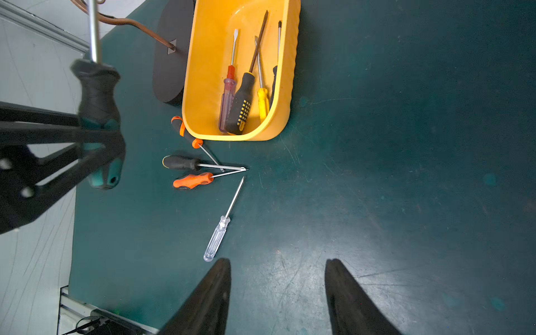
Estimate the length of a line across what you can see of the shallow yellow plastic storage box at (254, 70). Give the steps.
True size: about 16.6 cm
Endpoints: (187, 63), (293, 74)
Apparent size = sqrt((293 - 187)^2 + (74 - 63)^2) = 107 px
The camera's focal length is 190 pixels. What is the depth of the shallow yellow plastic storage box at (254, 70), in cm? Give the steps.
Depth = focal length * true size / apparent size = 190 * 16.6 / 107 = 29.5 cm
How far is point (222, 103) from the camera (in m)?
0.320
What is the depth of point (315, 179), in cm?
25.5
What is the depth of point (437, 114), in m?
0.205
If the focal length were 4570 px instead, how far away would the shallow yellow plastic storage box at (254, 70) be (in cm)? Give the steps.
Depth = focal length * true size / apparent size = 4570 * 16.6 / 107 = 709.0 cm
